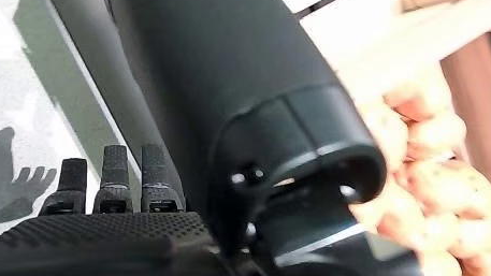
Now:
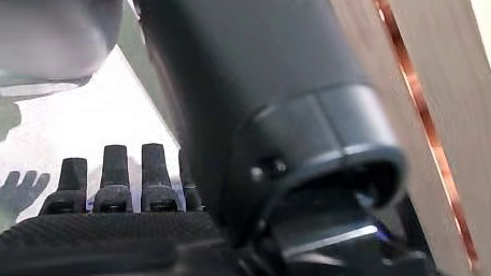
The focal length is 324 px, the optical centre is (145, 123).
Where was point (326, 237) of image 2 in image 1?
moved
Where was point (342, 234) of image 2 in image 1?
moved
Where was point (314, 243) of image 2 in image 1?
moved
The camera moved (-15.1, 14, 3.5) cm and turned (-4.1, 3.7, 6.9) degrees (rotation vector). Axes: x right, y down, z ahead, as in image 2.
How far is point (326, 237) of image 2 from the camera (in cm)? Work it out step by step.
Match in image 1: it moved, so can't triangulate
Estimated depth ≈ 5.4 cm
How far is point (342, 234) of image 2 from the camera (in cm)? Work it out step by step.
Match in image 1: it moved, so can't triangulate
Estimated depth ≈ 5.4 cm
